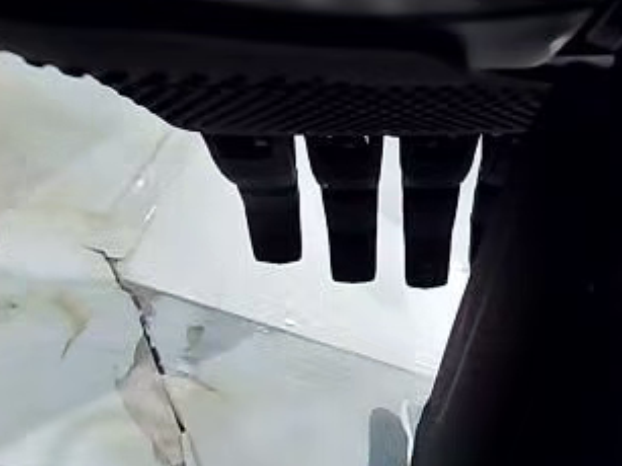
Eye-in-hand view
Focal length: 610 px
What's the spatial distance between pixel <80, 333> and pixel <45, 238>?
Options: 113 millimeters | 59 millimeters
59 millimeters
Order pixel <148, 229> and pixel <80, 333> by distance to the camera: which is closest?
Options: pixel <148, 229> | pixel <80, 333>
pixel <80, 333>
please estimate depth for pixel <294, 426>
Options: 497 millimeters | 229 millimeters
229 millimeters
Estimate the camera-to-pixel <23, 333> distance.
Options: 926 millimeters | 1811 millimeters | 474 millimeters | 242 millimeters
242 millimeters
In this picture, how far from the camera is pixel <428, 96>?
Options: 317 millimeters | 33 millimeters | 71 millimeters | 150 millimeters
71 millimeters
